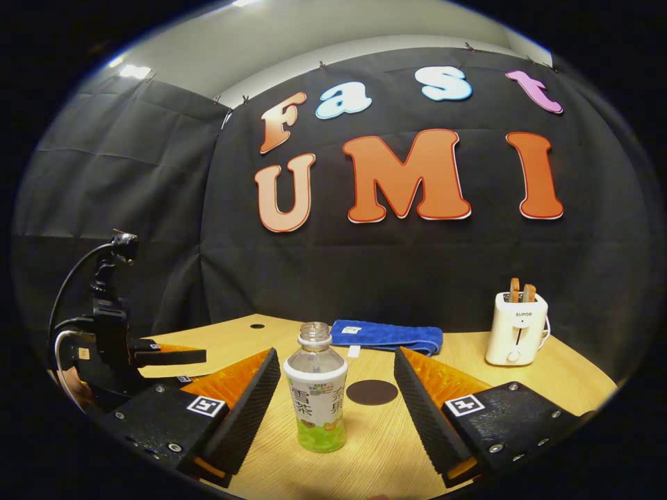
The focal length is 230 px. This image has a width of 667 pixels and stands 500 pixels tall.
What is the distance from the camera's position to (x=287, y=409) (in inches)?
10.43

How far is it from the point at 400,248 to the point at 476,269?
20.6cm

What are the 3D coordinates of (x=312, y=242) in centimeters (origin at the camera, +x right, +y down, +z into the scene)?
(-6.5, -2.8, 67.8)

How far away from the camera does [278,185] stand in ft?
2.423

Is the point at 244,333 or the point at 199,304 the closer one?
the point at 244,333

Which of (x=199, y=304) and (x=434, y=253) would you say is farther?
(x=199, y=304)

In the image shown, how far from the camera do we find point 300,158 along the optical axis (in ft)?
2.258

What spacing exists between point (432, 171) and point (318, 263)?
44.0cm

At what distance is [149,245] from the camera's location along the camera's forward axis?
785mm

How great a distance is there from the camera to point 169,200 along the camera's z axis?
82.5 cm

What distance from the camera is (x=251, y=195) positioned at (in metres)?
0.796

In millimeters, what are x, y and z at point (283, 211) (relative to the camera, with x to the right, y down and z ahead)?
(-171, -149, 732)

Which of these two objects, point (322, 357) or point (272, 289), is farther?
point (272, 289)

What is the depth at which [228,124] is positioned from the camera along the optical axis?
0.969 meters

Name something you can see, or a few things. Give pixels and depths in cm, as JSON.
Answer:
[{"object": "white toaster", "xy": [517, 330], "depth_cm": 28.5}, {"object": "bottle", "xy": [315, 396], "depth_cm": 16.1}, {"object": "dark round coaster", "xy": [371, 392], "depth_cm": 30.4}]

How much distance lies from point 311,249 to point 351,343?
1.101 feet

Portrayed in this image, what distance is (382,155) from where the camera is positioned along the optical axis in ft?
1.796

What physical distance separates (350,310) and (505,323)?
0.429m
